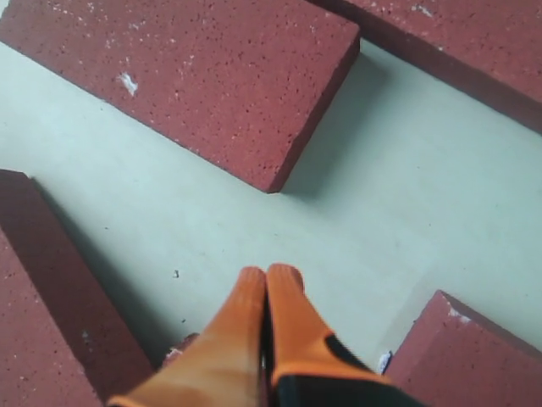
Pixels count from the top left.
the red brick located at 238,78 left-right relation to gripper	Left
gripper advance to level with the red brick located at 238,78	6.7 in
